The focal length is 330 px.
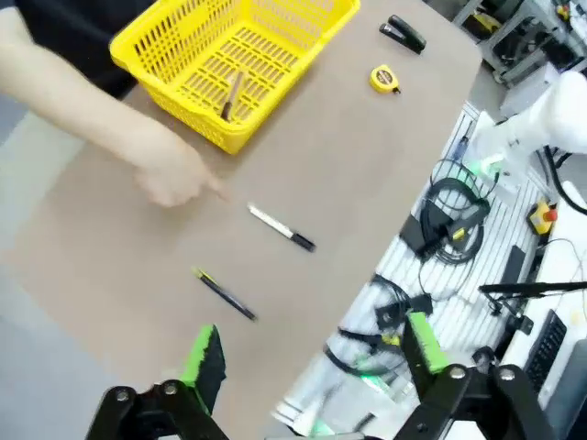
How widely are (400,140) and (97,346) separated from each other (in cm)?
71.0

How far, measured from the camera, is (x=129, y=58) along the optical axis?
0.41m

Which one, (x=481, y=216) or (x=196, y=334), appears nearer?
(x=196, y=334)

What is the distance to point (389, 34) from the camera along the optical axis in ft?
2.30

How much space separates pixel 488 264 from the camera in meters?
0.82

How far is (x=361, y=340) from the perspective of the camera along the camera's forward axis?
707 mm

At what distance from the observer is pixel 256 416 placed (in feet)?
1.72

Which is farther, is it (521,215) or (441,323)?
(521,215)

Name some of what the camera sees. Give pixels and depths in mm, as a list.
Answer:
- basket (229, 55): 614 mm
- marker (282, 227): 576 mm

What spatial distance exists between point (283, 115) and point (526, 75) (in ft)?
7.51

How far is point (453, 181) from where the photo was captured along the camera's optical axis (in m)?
0.83

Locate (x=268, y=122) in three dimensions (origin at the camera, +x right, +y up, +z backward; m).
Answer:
(-0.046, 0.190, -0.608)

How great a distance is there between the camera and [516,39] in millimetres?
1810

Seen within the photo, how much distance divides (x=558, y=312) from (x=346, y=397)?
72.8cm

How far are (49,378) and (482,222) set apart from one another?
1.89 metres

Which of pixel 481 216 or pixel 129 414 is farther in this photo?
pixel 481 216

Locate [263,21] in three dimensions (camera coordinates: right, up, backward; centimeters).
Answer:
(-6.2, 42.6, -61.5)

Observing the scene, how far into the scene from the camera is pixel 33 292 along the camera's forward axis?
0.47 metres
